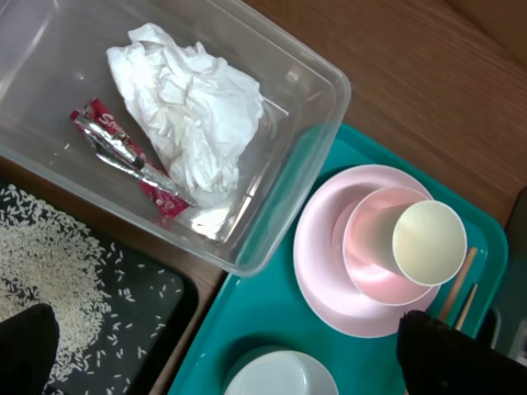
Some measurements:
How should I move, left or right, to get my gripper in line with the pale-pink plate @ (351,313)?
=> right
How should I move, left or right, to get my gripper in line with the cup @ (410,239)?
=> right
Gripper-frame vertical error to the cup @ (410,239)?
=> down by 0.10 metres
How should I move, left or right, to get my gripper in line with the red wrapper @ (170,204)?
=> left
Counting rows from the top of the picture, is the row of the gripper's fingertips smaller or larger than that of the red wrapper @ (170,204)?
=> larger
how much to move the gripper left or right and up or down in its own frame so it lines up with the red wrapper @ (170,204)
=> left by 0.06 metres / down by 0.08 metres
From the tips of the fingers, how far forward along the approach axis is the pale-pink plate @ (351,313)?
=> 0.23 metres
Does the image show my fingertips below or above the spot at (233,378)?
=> above
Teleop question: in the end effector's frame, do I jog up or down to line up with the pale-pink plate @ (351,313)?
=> down
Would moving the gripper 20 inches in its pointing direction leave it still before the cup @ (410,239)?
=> nope
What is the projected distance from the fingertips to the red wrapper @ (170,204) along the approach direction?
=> 0.23 metres
